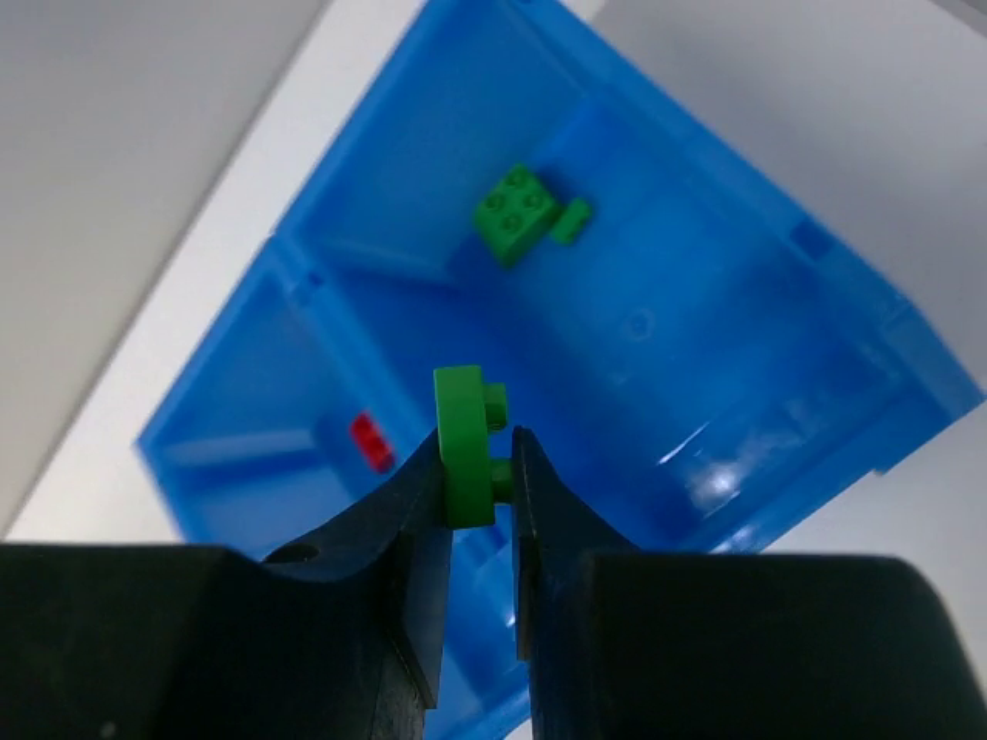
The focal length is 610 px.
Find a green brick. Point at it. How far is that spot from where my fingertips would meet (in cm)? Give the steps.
Where the fingertips would meet: pixel (483, 443), depth ≈ 14.9 cm
Green brick: pixel (518, 211), depth ≈ 31.9 cm
Ahead = object depth − fingertip depth = 31.9 − 14.9 = 17.0 cm
Right of the fingertips ≈ 1.2 cm
Down from the fingertips ≈ -10.0 cm
Straight-line distance = √(ahead² + right² + down²) = √(17.0² + 1.2² + (-10.0)²) = 19.8 cm
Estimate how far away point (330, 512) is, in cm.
37.8
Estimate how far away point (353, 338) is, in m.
0.251
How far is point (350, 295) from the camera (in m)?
0.263
